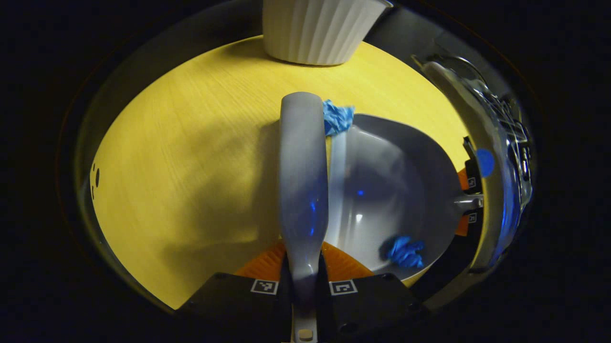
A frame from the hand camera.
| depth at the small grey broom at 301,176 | 10 cm |
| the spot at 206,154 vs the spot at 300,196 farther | the spot at 206,154 |
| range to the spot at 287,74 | 18 cm |
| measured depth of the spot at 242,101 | 16 cm |
